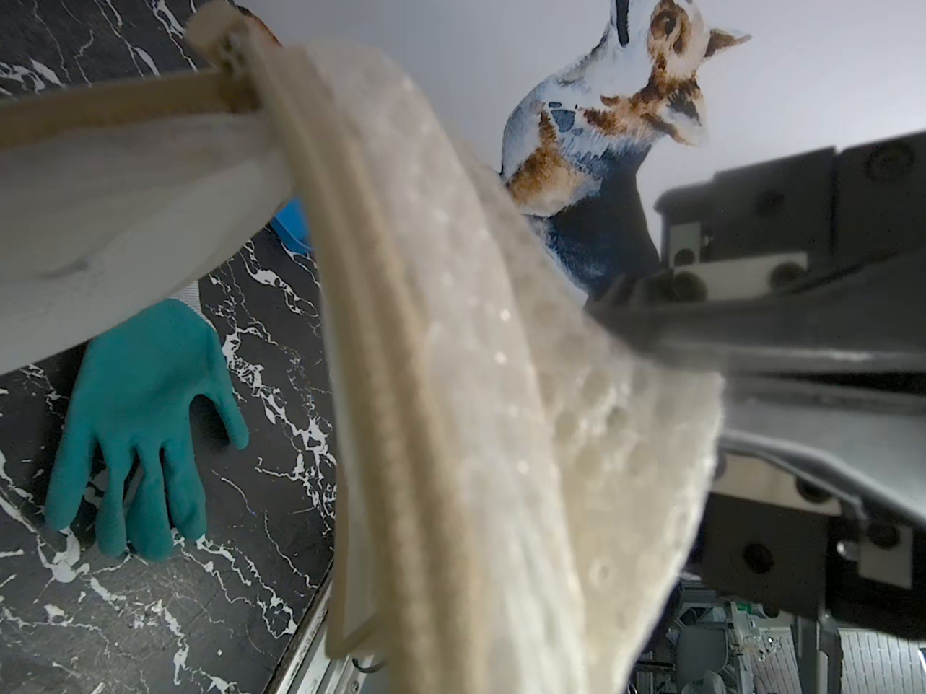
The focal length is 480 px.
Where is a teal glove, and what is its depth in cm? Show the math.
Pixel: (151, 363)
Edge pixels: (118, 555), (192, 310)
Size in the image = sqrt((192 - 118)^2 + (555 - 310)^2) = 256 px
True size: about 17.4 cm
Depth = focal length * true size / size in the image = 480 * 17.4 / 256 = 32.6 cm
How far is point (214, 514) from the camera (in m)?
0.39
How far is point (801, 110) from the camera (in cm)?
48.0
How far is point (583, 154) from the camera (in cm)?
56.3
